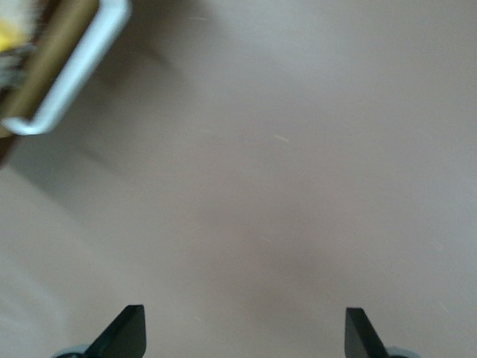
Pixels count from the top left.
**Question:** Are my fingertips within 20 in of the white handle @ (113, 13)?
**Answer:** yep

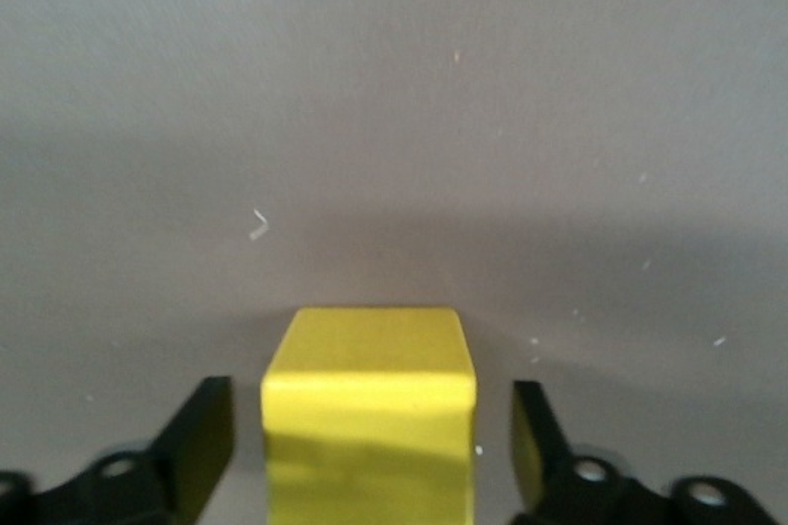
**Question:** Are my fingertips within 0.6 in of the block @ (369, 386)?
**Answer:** nope

